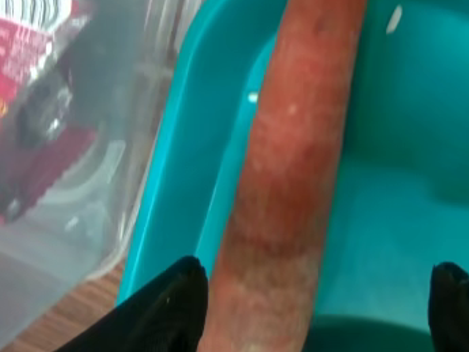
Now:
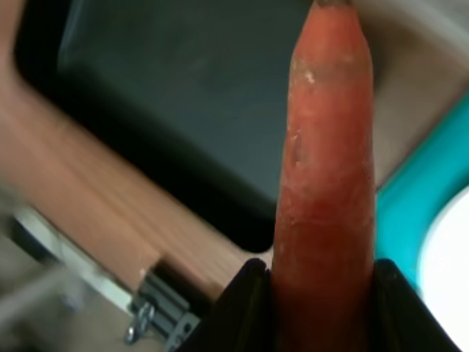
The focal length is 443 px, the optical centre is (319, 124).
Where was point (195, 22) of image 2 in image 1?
out of view
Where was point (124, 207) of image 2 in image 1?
out of view
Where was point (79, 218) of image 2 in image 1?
out of view
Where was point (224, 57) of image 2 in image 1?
out of view
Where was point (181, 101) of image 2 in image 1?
out of view
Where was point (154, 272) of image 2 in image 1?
out of view
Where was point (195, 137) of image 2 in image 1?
out of view
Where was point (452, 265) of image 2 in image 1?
out of view
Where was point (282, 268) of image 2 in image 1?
on the gripper
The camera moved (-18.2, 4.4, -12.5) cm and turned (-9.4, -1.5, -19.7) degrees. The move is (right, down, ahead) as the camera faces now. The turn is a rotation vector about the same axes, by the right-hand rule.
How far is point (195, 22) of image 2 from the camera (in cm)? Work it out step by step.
Same point in image 1: out of view, so can't triangulate
Depth: about 34.2 cm
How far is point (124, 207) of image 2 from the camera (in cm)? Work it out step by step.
Same point in image 1: out of view, so can't triangulate
Depth: about 41.7 cm
